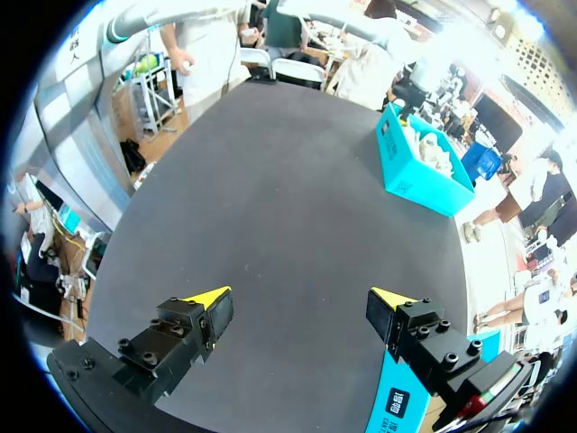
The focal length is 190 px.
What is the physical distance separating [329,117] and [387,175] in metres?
0.329

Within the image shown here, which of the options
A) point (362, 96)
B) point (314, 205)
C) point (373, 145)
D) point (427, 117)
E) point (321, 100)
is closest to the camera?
point (314, 205)

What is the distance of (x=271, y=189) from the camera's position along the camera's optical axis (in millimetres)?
422

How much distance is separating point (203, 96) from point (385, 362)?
120.7 centimetres

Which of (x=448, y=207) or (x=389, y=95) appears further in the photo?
(x=389, y=95)

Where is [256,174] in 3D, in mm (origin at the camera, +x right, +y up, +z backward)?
(-107, 113, -435)

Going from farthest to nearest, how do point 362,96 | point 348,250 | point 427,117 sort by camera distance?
point 427,117
point 362,96
point 348,250

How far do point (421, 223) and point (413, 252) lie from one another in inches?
4.46

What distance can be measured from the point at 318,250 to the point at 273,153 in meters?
0.283

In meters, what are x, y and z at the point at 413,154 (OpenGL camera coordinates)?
(0.276, 0.165, -0.388)

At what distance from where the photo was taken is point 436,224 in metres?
0.490

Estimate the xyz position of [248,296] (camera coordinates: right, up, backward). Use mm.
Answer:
(-92, -129, -303)

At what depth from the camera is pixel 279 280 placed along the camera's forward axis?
328mm

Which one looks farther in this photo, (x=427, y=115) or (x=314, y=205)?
(x=427, y=115)

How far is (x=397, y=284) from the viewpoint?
36.7cm

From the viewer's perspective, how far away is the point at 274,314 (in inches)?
11.70

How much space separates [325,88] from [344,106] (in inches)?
30.97

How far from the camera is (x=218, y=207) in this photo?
37.3 centimetres

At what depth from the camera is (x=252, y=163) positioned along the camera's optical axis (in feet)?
1.480

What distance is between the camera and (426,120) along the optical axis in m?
2.951

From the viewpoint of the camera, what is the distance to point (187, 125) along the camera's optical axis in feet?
5.055

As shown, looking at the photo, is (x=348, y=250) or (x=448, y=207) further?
(x=448, y=207)

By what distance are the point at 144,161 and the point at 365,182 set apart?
1799 millimetres
